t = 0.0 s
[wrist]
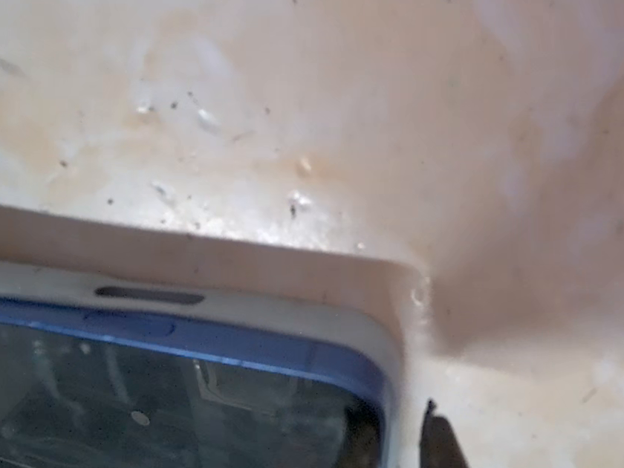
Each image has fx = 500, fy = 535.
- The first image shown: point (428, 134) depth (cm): 8.5
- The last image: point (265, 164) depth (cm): 9.6
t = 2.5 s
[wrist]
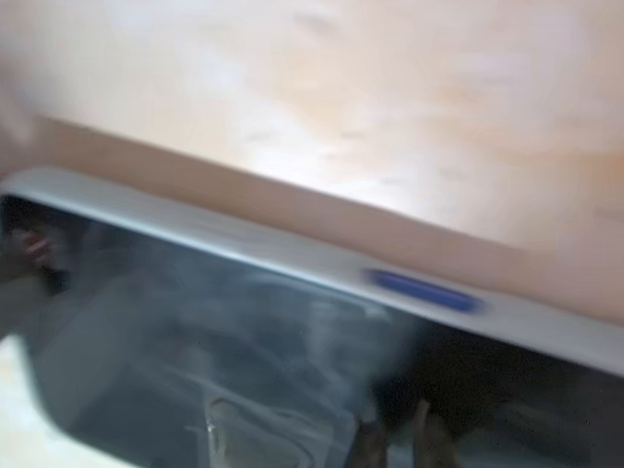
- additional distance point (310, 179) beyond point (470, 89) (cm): 2.1
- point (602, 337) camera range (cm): 8.4
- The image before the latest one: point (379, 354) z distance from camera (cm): 10.2
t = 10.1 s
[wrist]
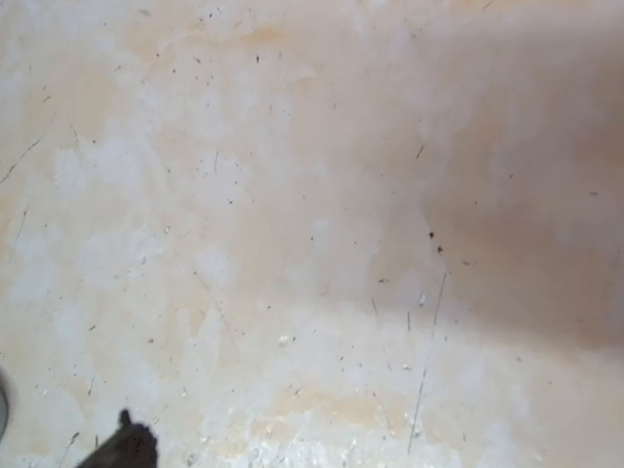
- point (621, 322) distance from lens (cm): 14.1
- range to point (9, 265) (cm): 24.5
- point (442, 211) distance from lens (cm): 16.4
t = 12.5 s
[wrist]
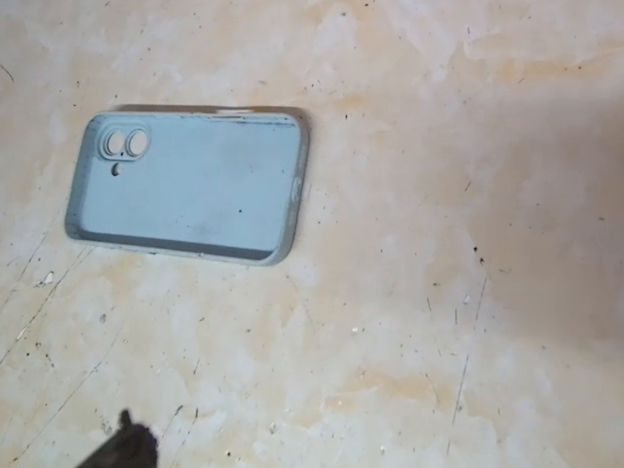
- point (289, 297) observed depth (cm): 25.3
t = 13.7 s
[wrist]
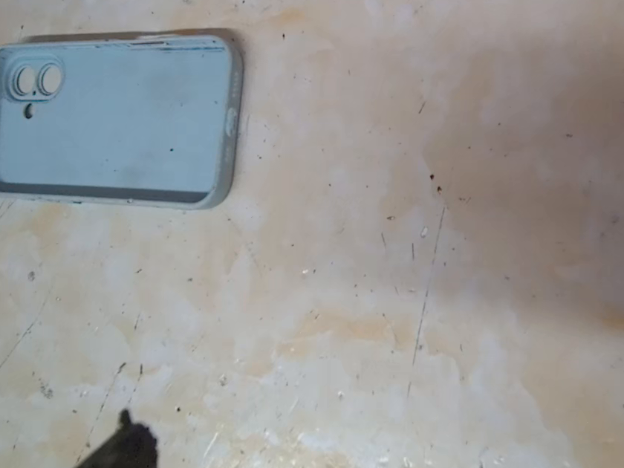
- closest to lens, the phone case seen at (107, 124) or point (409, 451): point (409, 451)
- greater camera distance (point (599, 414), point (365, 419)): point (365, 419)
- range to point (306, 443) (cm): 21.2
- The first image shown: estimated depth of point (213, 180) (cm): 10.1
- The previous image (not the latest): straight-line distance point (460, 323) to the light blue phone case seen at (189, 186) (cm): 16.5
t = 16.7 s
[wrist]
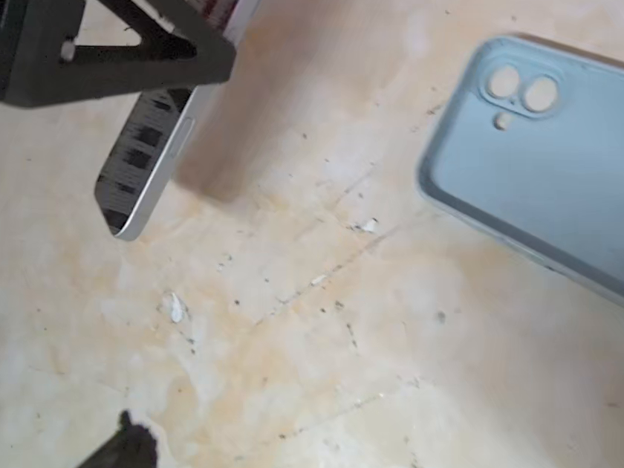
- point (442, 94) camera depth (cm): 21.8
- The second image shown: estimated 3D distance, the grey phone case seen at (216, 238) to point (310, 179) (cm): 2.2
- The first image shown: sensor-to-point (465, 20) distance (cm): 7.4
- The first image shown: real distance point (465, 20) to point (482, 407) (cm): 7.9
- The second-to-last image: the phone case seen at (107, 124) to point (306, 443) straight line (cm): 17.1
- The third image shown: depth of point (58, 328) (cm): 23.4
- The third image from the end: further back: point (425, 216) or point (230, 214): point (230, 214)
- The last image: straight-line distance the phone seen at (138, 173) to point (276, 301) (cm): 8.4
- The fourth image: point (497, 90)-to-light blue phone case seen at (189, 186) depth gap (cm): 7.5
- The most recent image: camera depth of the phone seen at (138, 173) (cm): 24.5
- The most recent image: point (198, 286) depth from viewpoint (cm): 27.9
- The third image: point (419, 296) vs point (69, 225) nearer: point (419, 296)
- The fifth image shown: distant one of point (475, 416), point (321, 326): point (321, 326)
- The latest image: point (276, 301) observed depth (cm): 24.6
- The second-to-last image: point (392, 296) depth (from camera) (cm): 19.7
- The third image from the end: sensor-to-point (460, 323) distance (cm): 21.1
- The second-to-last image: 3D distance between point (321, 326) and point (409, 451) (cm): 5.5
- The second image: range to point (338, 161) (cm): 9.5
